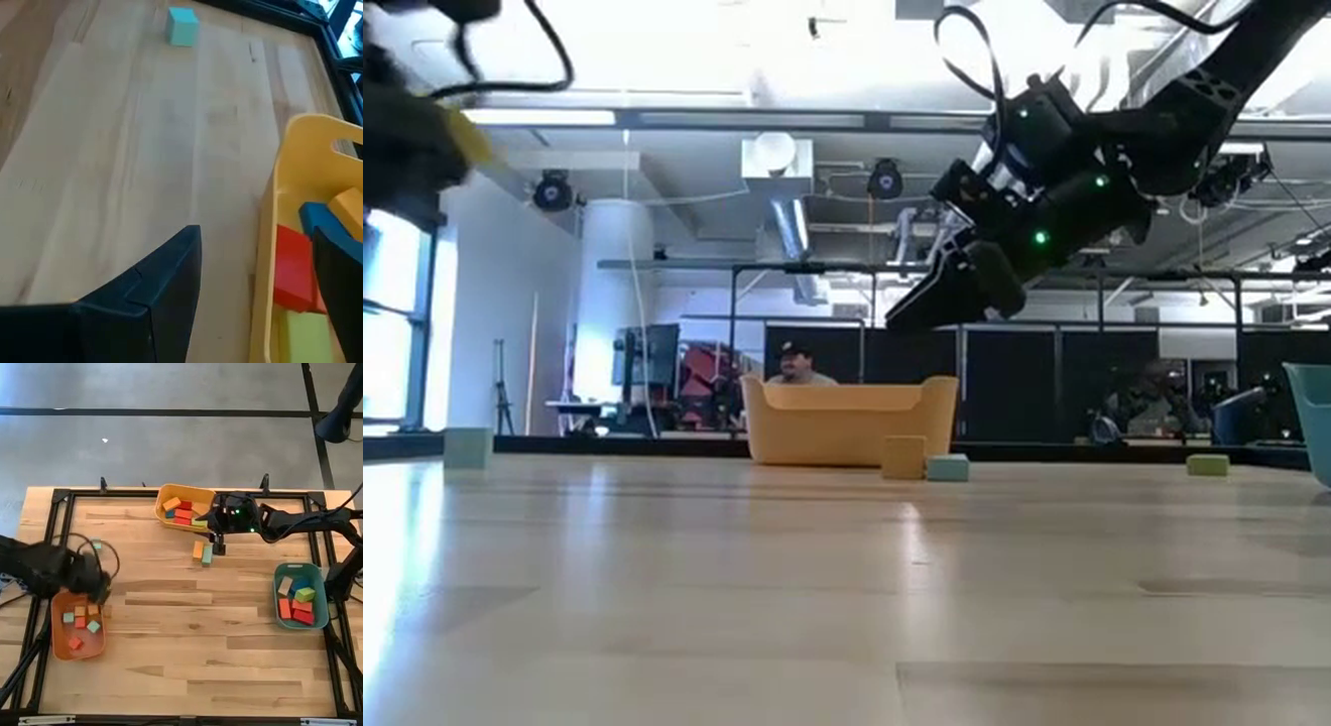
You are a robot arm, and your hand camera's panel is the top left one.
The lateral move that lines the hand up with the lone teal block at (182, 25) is 0.066 meters to the left.
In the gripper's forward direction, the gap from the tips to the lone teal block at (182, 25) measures 0.312 meters.
